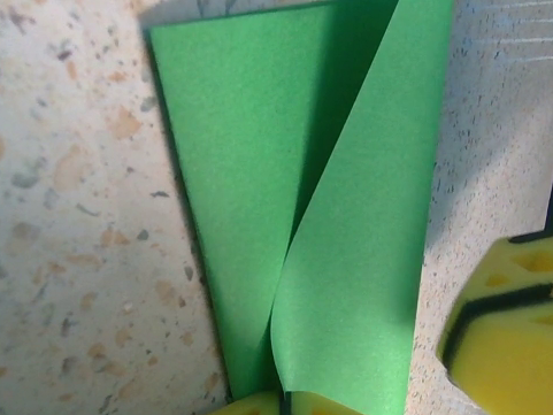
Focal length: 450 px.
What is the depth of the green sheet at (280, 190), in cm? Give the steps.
Real span ≈ 7.1 cm
Edge pixels: (257, 390), (303, 6)
Span in pixels = sqrt((303 - 257)^2 + (390 - 6)^2) = 387 px
Distance = focal length * real span / span in pixels = 450 * 7.1 / 387 = 8.3 cm
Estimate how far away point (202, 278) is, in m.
0.075
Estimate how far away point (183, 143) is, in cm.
6.4
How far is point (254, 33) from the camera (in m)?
0.069
